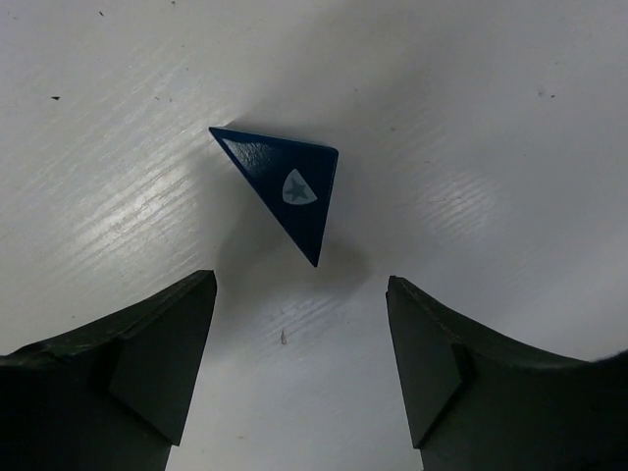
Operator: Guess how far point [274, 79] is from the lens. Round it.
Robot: 14 cm.
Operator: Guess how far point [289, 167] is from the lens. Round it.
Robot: 12 cm.
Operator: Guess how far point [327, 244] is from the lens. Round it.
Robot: 16 cm.
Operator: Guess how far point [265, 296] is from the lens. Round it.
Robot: 17 cm.
